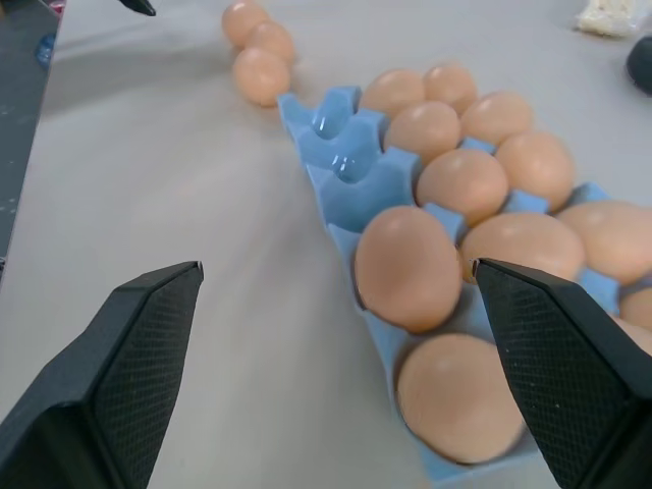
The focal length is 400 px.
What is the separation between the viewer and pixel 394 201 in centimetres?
21.1

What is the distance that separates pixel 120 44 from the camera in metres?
0.388

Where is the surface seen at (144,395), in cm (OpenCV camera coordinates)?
(-3.0, 2.6, 6.8)

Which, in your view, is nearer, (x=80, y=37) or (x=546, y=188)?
(x=546, y=188)

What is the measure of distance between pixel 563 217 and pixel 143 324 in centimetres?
18.8

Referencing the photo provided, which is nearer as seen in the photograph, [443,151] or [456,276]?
[456,276]

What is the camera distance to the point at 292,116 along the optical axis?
0.844 ft

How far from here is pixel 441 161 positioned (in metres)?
0.201

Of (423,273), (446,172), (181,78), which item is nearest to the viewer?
(423,273)

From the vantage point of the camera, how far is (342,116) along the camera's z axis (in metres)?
0.272

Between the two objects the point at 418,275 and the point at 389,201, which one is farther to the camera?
the point at 389,201

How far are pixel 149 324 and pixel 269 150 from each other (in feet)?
0.735

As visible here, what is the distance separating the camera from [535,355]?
0.077 meters

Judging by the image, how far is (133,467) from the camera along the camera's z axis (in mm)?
64

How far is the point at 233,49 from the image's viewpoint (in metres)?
0.388

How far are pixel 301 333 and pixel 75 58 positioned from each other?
0.352 metres

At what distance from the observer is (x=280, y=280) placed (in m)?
0.202

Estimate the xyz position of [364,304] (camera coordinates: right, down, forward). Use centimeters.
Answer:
(1.7, 2.4, 15.8)

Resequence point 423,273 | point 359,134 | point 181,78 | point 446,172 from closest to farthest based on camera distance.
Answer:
point 423,273 < point 446,172 < point 359,134 < point 181,78

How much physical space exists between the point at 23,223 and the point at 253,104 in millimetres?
180

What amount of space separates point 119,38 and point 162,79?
0.346ft

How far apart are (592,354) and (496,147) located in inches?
7.73

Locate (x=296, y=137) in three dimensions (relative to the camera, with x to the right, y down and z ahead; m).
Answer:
(-0.014, -0.061, 0.229)
